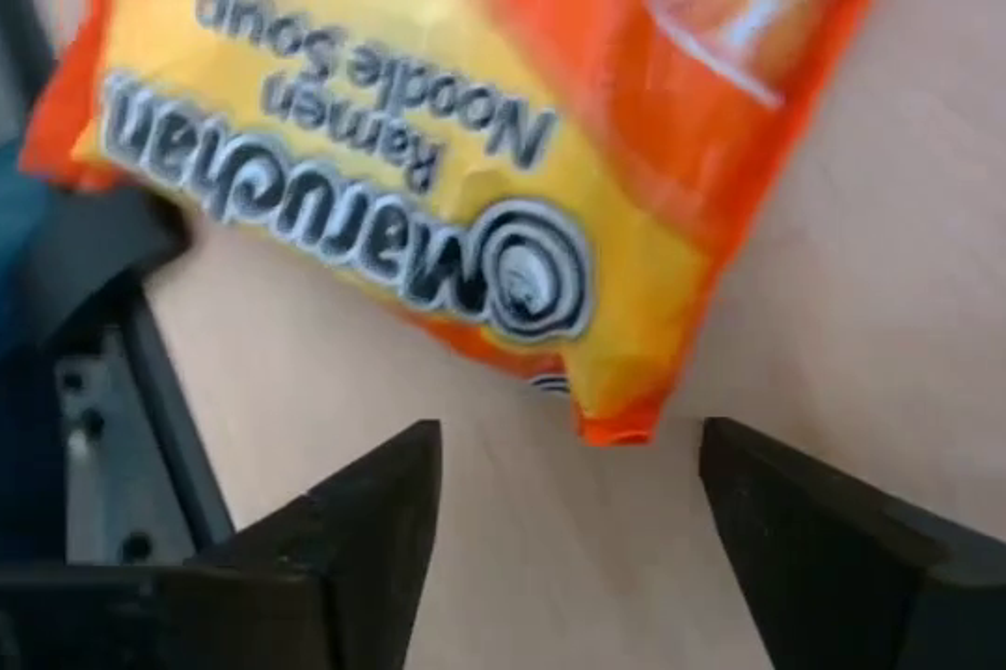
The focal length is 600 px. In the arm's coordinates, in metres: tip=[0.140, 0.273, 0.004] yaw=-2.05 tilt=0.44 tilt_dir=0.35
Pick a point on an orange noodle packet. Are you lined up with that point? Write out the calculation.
Orange noodle packet: at (513, 155)
Going straight down, the gripper lands at: (588, 423)
Gap right in the image ≈ -0.005 m
Gap up in the image ≈ 0.047 m
Image right, in the arm's axes = (cos(yaw), sin(yaw)) = (cos(-2.05), sin(-2.05)) = (-0.461, -0.887)
Image up, in the arm's axes = (-sin(yaw), cos(yaw)) = (0.887, -0.461)
Move = gap right * image right + gap up * image up = -0.005 * (-0.461, -0.887) + 0.047 * (0.887, -0.461) = (0.044, -0.017) m
New position = tip + move = (0.140, 0.273) + (0.044, -0.017) = (0.184, 0.256) m
Distance to move = sqrt(0.044^2 + (-0.017)^2) = 0.047 m
Lined up (within 0.02 m)? 0.047 >= 0.02, so no
